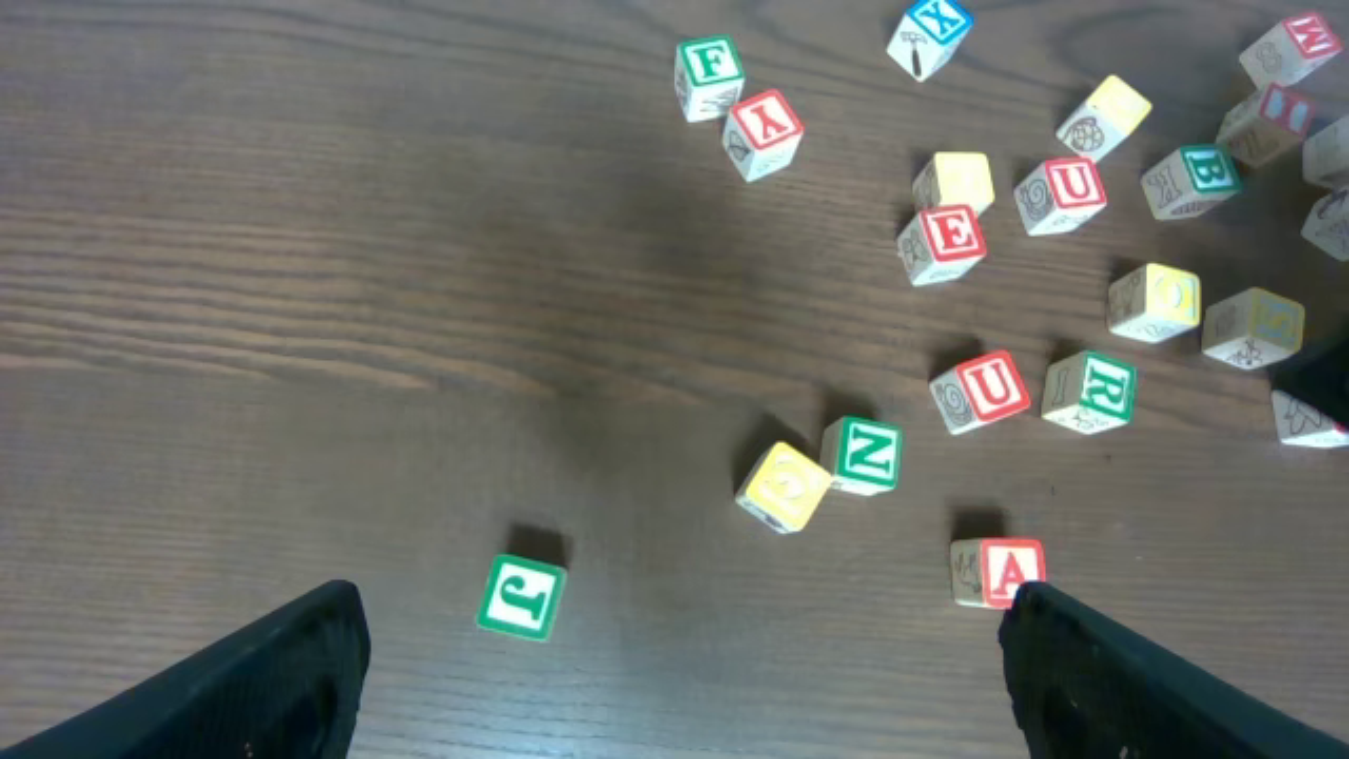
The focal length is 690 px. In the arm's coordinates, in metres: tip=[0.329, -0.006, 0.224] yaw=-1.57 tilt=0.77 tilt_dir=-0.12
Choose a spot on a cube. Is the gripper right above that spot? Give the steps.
Cube: pixel (528, 582)
Spot straight below the gripper: (620, 603)
Offset right in the image: about -0.040 m
Offset up in the image: about 0.008 m
Image right, in the arm's axes = (cos(yaw), sin(yaw)) = (cos(-1.57), sin(-1.57)) = (0.001, -1.000)
Image up, in the arm's axes = (-sin(yaw), cos(yaw)) = (1.000, 0.001)
Move = offset right * image right + offset up * image up = -0.040 * (0.001, -1.000) + 0.008 * (1.000, 0.001) = (0.008, 0.040) m
Goal = tip + move = (0.329, -0.006) + (0.008, 0.040) = (0.337, 0.034) m
Distance to move = sqrt(0.008^2 + 0.040^2) = 0.041 m
Lined up (within 0.02 m)? 0.041 >= 0.02, so no
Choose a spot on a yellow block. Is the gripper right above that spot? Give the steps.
Yellow block: pixel (1118, 102)
Spot straight below the gripper: (620, 603)
Offset right in the image: about 0.270 m
Offset up in the image: about 0.272 m
Image right, in the arm's axes = (cos(yaw), sin(yaw)) = (cos(-1.57), sin(-1.57)) = (0.001, -1.000)
Image up, in the arm's axes = (-sin(yaw), cos(yaw)) = (1.000, 0.001)
Move = offset right * image right + offset up * image up = 0.270 * (0.001, -1.000) + 0.272 * (1.000, 0.001) = (0.272, -0.270) m
Goal = tip + move = (0.329, -0.006) + (0.272, -0.270) = (0.601, -0.276) m
Distance to move = sqrt(0.272^2 + (-0.270)^2) = 0.383 m
Lined up (within 0.02 m)? 0.383 >= 0.02, so no
